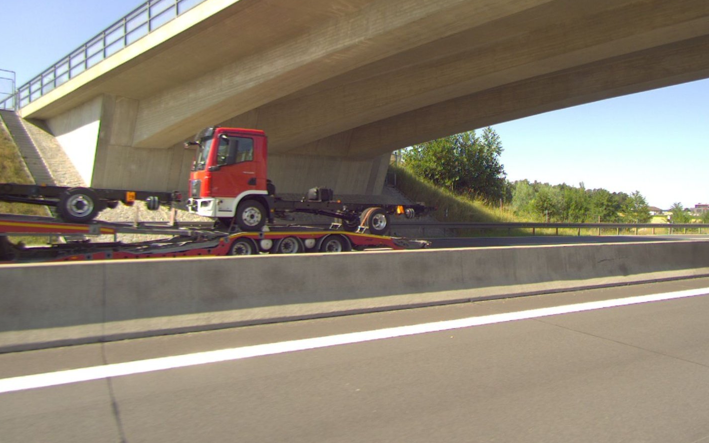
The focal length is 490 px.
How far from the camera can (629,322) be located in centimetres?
617

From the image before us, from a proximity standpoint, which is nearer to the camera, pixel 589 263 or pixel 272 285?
pixel 272 285

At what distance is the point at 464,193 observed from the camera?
3697cm

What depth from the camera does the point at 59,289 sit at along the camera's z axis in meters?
5.18

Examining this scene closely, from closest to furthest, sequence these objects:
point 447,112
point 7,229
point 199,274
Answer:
point 199,274 < point 7,229 < point 447,112

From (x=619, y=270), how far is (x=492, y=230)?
67.4ft

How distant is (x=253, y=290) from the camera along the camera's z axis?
614 cm

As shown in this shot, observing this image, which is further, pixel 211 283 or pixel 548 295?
pixel 548 295

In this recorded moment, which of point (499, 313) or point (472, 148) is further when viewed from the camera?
point (472, 148)

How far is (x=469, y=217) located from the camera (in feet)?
101

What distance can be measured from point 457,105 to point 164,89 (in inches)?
531

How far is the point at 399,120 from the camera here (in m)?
26.3

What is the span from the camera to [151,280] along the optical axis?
5.60m

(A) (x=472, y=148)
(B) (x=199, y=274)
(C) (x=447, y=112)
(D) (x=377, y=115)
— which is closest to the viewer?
(B) (x=199, y=274)

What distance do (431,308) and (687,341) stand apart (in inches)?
118

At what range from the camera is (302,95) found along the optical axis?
2331cm

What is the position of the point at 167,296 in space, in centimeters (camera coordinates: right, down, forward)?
(-209, 80, 561)

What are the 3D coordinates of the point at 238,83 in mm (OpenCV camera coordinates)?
(-4135, -4744, 17503)

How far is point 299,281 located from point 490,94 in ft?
61.9

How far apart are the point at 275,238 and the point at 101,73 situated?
12613mm

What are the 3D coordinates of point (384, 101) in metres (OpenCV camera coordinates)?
(1.28, -4.79, 20.17)

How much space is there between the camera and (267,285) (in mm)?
6249

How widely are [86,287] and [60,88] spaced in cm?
2123
